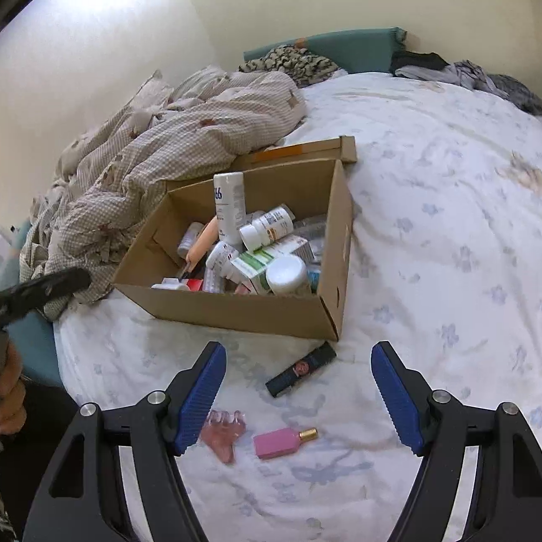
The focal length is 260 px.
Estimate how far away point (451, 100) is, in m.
0.51
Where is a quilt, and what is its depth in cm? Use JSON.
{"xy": [170, 137], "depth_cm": 38.2}
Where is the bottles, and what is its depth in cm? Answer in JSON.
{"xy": [272, 228], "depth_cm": 28.4}
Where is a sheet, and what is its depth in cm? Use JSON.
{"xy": [462, 250], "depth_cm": 26.3}
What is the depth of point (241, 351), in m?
0.28
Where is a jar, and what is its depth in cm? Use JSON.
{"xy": [287, 274], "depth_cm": 23.6}
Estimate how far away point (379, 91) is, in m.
0.63
